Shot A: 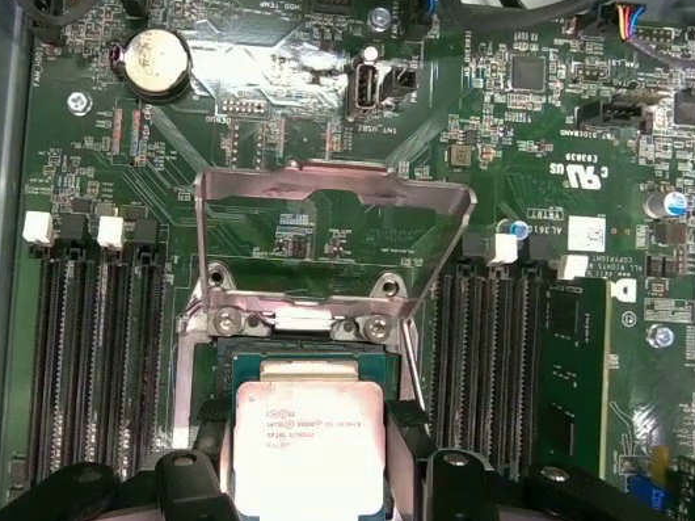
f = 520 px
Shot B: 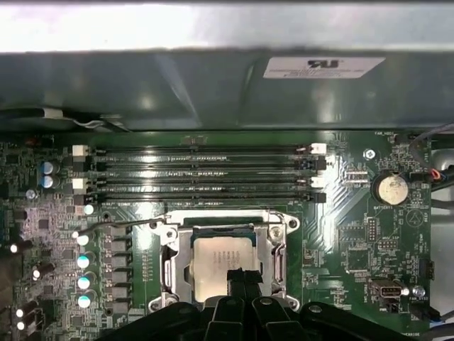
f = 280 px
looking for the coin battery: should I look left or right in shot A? left
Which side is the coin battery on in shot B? right
